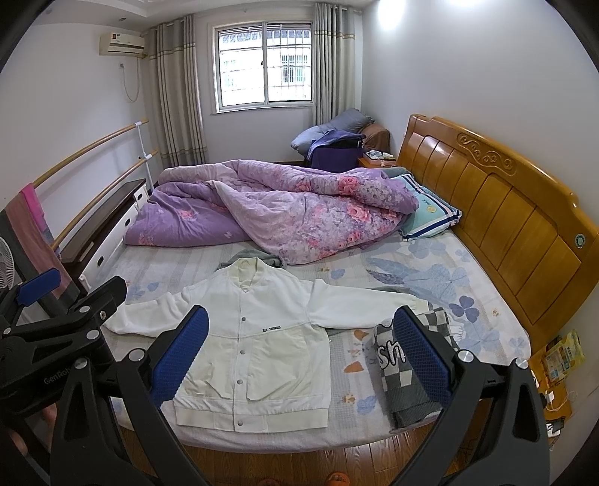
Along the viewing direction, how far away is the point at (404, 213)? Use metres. 1.093 m
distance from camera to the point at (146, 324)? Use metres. 0.721 m
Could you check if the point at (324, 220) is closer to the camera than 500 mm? no
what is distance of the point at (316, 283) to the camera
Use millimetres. 928 mm
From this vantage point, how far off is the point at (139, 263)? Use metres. 0.993 m
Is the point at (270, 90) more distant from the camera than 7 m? no
